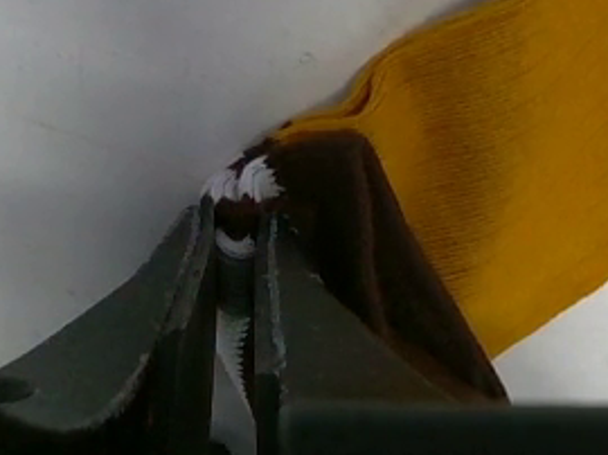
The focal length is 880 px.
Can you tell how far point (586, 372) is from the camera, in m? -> 0.220
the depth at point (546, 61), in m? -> 0.162
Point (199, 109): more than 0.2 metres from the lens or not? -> No
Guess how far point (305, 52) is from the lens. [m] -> 0.150
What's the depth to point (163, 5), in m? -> 0.137
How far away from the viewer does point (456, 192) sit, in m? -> 0.167
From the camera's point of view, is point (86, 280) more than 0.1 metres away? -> Yes
